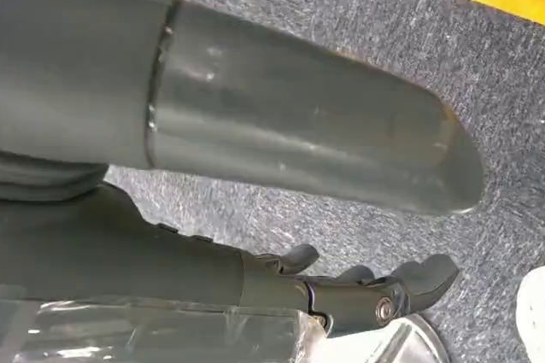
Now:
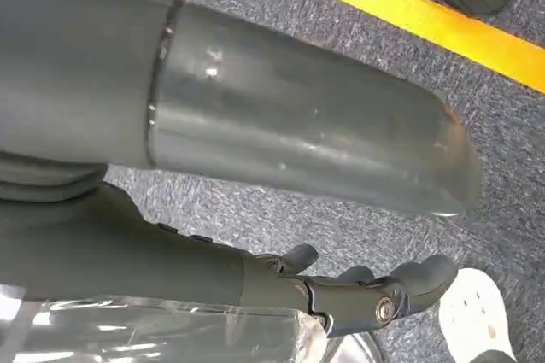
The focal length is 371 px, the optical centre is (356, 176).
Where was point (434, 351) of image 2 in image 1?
[509, 356]
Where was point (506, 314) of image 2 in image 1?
out of view
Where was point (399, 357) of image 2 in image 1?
[469, 360]
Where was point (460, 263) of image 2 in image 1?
[541, 260]
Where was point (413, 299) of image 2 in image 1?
moved
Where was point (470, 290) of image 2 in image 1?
out of view
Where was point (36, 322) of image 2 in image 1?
moved
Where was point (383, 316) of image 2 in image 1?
moved
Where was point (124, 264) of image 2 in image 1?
moved
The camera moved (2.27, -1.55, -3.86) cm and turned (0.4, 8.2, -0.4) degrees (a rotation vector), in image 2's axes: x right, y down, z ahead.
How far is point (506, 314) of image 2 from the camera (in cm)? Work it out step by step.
Match in image 1: out of view, so can't triangulate
Estimated depth ~ 66.7 cm
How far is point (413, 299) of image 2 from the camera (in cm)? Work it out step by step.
Match in image 1: it moved, so can't triangulate
Estimated depth ~ 21.7 cm
